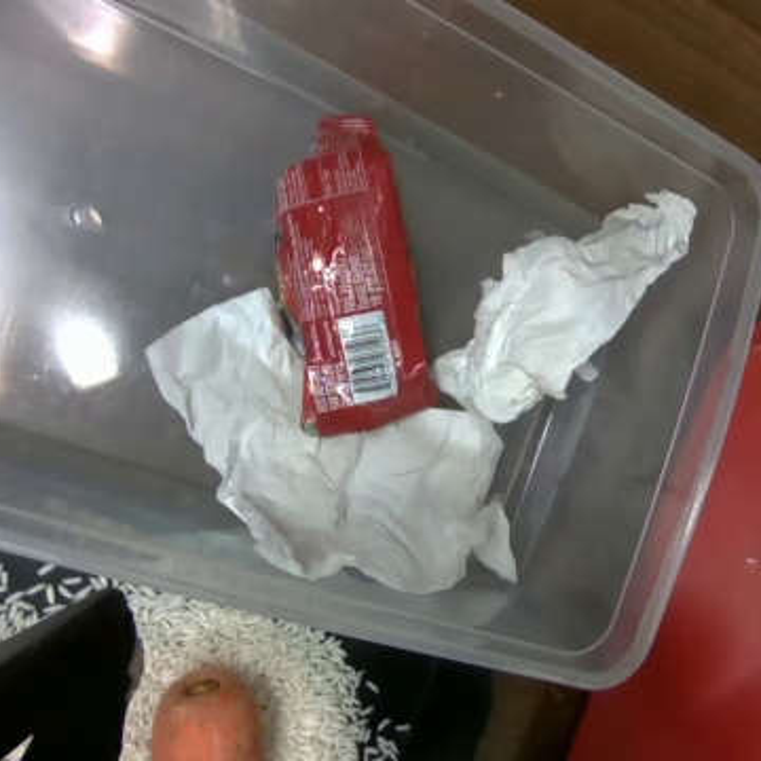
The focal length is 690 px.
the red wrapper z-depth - 25 cm
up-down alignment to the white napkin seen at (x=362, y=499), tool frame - Down: 8 cm
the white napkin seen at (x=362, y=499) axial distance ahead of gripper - 14 cm
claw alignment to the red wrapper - Left: 5 cm, then up: 0 cm
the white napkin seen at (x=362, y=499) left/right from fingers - Left: 4 cm
